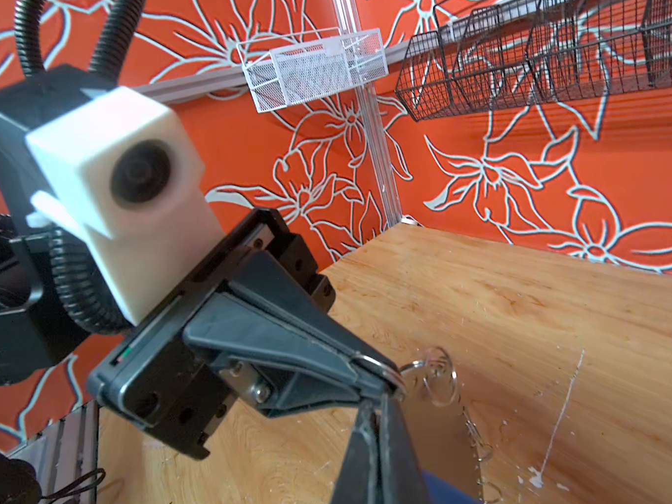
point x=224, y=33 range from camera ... 65.8 centimeters
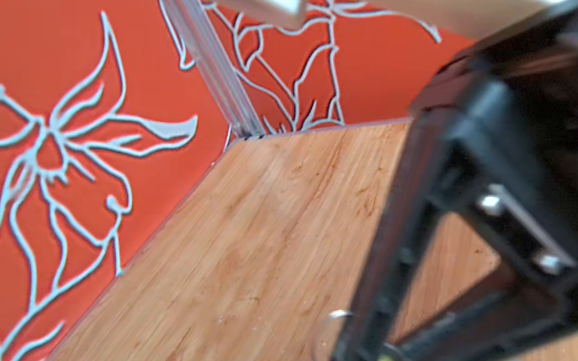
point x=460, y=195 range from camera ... 9.1 centimeters
